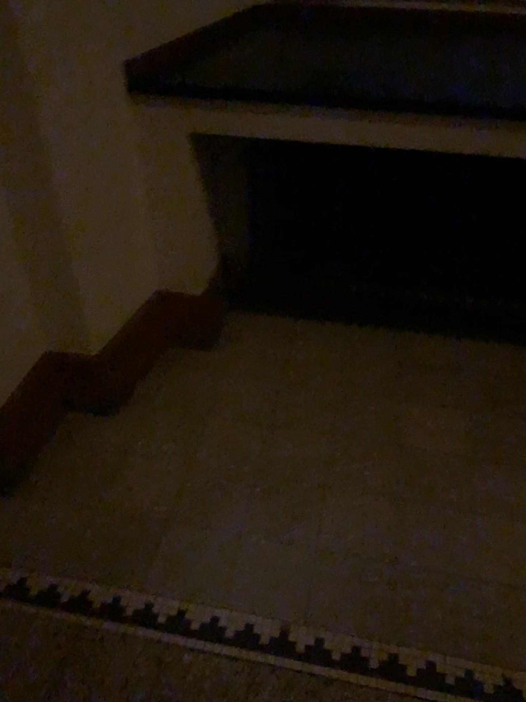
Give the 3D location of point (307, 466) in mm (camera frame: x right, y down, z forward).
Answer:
(132, 360, 1702)

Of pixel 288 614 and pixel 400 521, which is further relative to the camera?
pixel 400 521

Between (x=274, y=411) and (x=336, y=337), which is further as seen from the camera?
(x=336, y=337)

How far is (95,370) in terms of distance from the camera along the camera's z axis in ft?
5.95

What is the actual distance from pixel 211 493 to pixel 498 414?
0.97m

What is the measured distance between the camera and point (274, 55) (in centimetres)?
240

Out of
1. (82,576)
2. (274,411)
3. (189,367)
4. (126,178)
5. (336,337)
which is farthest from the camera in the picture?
(336,337)

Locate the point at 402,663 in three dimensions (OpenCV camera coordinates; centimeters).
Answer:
(31, 70, 127)

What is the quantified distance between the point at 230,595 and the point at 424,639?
1.50 ft

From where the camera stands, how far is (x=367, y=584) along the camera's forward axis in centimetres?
141

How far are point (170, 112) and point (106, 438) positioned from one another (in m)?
0.98

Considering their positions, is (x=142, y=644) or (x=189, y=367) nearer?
(x=142, y=644)

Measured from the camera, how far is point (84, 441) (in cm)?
176

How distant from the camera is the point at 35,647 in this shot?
50.7 inches

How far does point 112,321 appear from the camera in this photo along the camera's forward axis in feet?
5.94

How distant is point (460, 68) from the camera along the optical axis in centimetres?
220

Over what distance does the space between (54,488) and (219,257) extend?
3.17 feet

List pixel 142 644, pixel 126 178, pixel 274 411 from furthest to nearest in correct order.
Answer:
pixel 274 411
pixel 126 178
pixel 142 644

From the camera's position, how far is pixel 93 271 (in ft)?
5.37

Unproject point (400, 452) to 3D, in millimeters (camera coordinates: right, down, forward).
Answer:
(416, 328, 1742)

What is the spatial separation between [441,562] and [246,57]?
1868mm

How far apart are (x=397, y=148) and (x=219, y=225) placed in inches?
27.2

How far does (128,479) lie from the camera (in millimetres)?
1651
